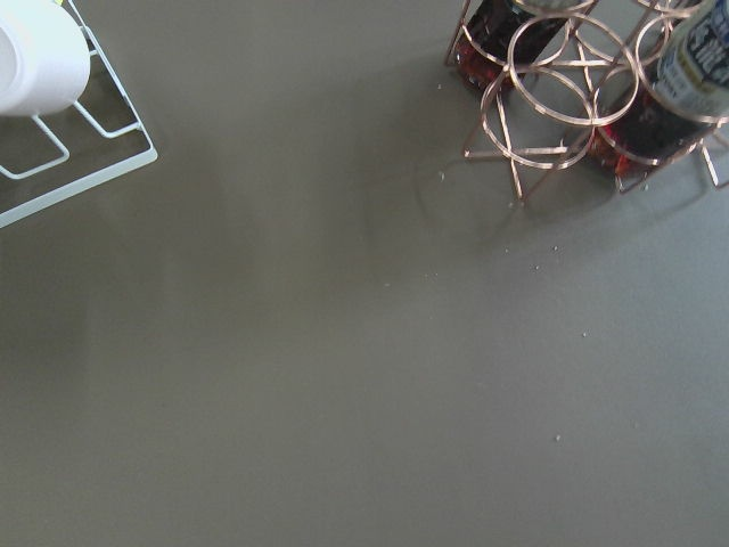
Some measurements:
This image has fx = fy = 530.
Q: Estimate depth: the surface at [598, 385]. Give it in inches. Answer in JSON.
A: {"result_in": 15.7}
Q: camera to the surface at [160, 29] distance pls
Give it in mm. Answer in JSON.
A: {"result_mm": 451}
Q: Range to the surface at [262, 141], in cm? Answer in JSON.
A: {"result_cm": 43.1}
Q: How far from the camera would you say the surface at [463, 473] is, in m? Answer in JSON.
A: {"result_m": 0.371}
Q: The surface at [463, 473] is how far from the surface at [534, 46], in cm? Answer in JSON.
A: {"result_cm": 32.2}
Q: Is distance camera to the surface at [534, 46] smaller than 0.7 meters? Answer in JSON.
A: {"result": true}
